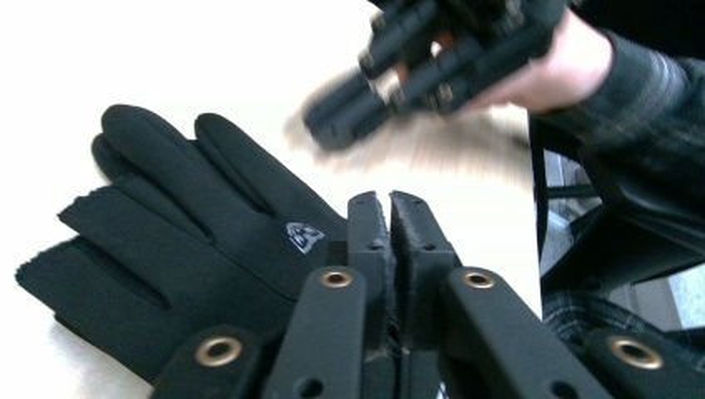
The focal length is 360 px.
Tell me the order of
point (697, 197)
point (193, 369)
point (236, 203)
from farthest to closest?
point (697, 197) → point (236, 203) → point (193, 369)

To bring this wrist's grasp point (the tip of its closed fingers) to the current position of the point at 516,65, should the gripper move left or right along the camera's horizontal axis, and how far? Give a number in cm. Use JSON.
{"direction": "right", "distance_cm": 7.0}

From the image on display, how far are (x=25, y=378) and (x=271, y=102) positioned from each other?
17.1cm

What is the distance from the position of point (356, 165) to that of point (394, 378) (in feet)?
0.403

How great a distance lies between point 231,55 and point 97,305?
0.172 m

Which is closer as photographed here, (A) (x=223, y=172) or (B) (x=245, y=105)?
(A) (x=223, y=172)

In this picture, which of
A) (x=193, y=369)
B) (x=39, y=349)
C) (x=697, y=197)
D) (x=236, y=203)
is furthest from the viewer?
(x=697, y=197)

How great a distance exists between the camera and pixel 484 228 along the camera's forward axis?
24.1 cm

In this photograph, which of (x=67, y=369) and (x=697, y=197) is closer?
(x=67, y=369)

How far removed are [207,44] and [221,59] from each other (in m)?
0.015

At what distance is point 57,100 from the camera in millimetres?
168

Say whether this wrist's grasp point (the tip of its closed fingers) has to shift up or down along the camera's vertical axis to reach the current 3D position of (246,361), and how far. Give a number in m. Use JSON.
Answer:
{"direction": "down", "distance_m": 0.017}

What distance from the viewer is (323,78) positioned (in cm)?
26.0

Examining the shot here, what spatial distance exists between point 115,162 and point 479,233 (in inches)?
8.15

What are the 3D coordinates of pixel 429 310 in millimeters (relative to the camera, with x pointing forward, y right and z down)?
(81, 17, 25)

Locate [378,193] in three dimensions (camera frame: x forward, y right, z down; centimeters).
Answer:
(22.0, 1.5, -0.4)

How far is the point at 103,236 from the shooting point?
0.443 ft

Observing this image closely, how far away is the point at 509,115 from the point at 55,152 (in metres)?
0.343

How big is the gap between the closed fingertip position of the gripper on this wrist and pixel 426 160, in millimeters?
153

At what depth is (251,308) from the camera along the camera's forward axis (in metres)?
0.132

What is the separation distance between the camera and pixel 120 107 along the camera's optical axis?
157 mm

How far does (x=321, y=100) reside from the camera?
190 millimetres

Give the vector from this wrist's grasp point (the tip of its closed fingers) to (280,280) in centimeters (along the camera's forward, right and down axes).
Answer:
(3.6, -4.0, 2.6)

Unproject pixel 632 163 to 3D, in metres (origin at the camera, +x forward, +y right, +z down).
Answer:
(0.286, 0.224, -0.029)

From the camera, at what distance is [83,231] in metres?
0.133

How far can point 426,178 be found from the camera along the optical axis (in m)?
0.245

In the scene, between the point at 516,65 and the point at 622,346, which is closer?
the point at 622,346
